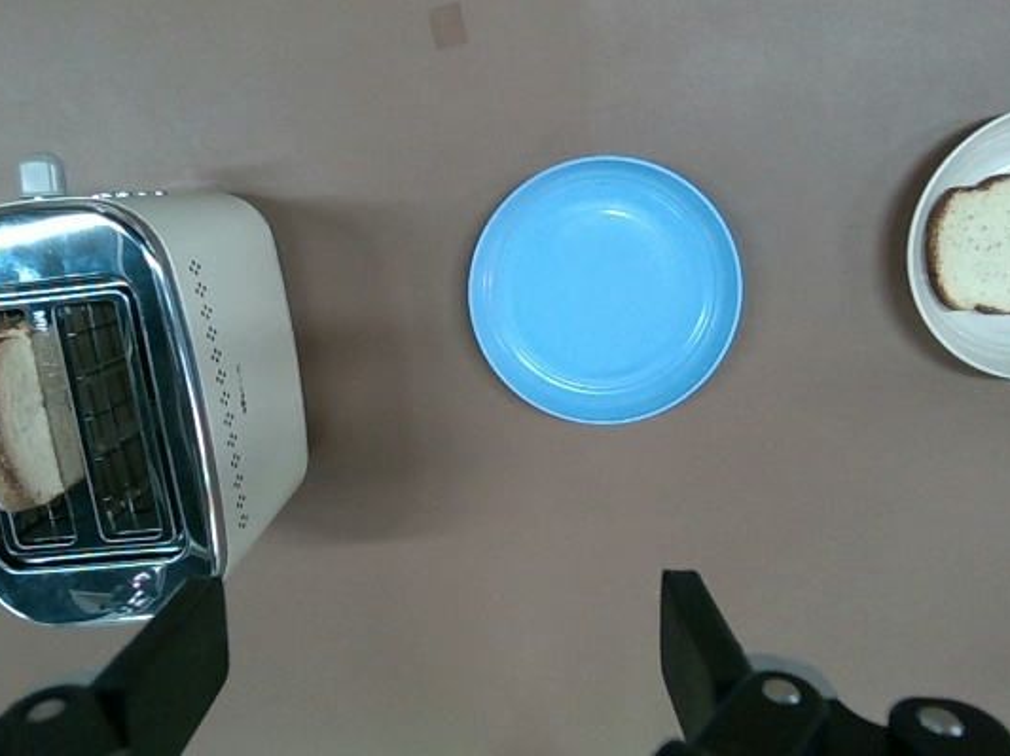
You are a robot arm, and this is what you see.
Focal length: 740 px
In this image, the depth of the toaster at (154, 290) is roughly 39.3cm.
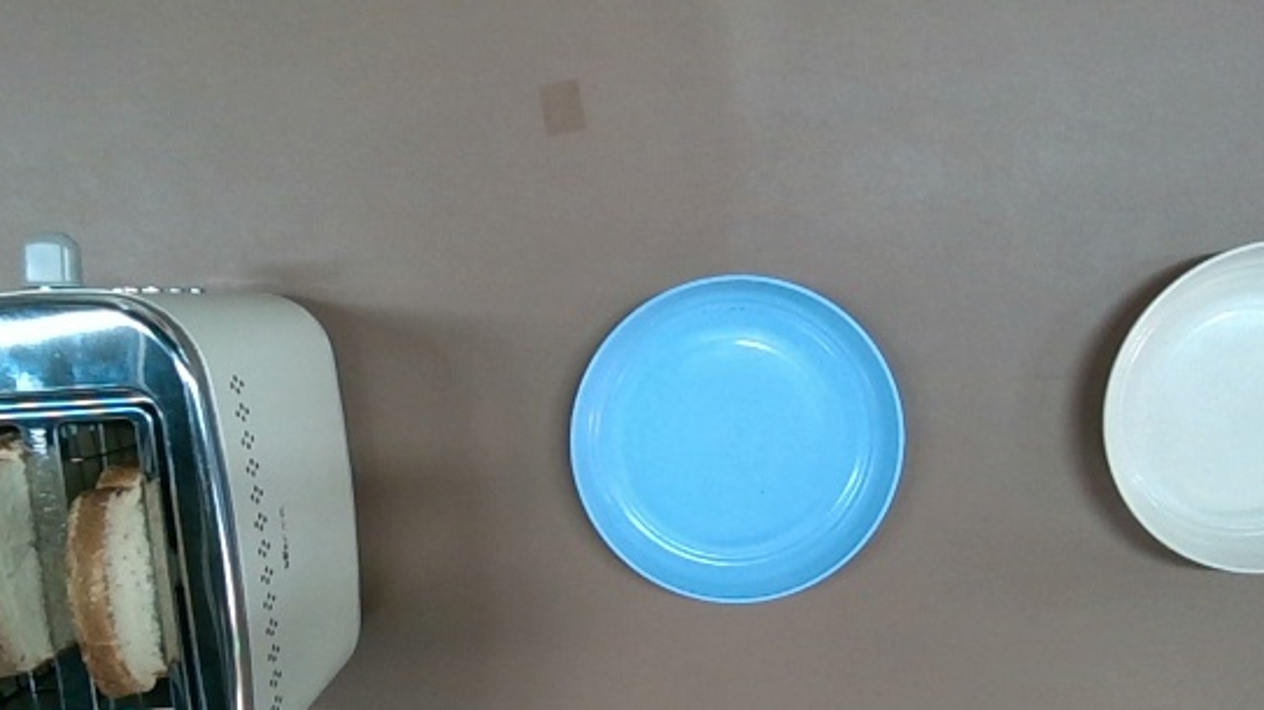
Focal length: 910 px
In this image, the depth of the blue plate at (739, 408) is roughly 55.2cm.
